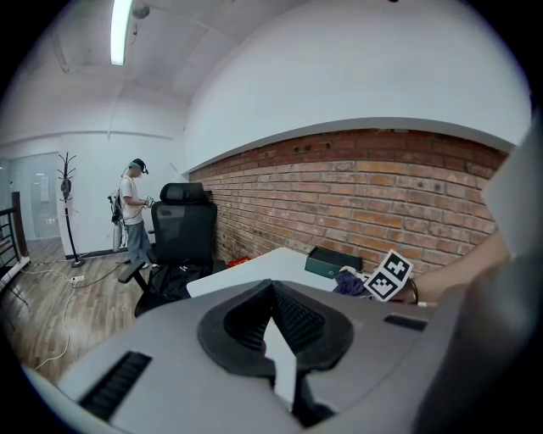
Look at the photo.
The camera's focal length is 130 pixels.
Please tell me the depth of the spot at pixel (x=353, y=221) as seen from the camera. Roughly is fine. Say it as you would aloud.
twenty-two inches
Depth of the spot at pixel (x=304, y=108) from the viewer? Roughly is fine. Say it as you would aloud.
twenty inches
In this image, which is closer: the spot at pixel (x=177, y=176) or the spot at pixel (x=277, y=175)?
the spot at pixel (x=277, y=175)
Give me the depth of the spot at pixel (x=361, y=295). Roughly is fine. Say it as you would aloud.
eleven inches
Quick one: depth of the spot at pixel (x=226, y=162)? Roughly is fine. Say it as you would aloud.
fifty inches
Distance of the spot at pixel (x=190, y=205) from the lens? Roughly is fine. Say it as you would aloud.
thirty-six inches
